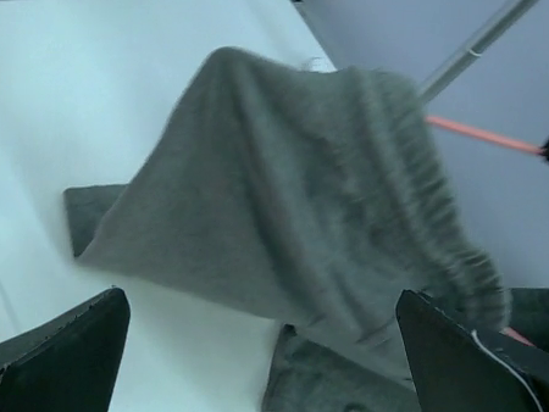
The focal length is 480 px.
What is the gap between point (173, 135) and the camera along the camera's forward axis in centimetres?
30.6

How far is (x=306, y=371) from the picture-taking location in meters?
0.537

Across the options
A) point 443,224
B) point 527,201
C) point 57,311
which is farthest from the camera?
point 527,201

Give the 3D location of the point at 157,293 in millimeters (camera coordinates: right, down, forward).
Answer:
(-127, 95, 511)

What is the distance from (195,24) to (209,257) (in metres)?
0.481

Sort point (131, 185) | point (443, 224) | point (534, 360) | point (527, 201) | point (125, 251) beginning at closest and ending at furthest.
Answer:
1. point (534, 360)
2. point (443, 224)
3. point (131, 185)
4. point (125, 251)
5. point (527, 201)

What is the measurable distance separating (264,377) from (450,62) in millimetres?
417

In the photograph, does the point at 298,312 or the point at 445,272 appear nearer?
the point at 445,272

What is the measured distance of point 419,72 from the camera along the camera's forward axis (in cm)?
83.0

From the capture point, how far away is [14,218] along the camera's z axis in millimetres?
479

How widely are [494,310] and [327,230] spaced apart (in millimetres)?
102

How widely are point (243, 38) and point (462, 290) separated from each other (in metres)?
0.611

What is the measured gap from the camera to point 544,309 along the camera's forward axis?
294mm

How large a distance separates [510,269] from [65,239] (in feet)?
2.262

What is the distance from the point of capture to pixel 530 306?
297mm

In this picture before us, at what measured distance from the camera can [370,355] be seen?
0.994ft

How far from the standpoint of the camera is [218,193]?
32.0 centimetres

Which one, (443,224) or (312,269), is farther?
(312,269)

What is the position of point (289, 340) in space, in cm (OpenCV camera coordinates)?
(1.8, 15.7, 54.3)

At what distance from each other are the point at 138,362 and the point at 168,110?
1.077 ft

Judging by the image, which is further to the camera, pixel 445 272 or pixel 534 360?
pixel 445 272

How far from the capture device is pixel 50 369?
3.65 inches

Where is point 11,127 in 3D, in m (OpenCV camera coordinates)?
(-0.288, -0.086, 0.523)
